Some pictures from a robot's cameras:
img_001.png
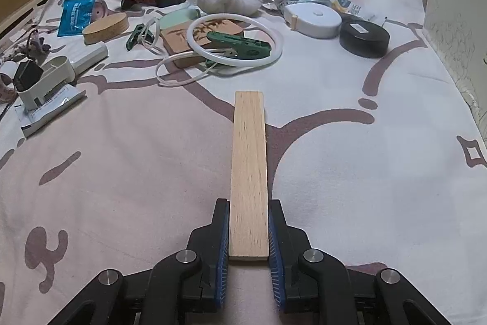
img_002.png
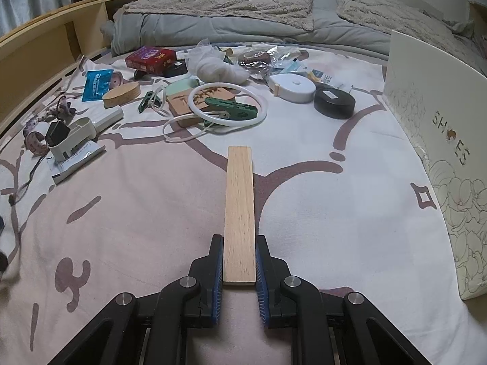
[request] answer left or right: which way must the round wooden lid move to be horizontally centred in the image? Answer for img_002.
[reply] right
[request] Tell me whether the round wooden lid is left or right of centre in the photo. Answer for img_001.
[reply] left
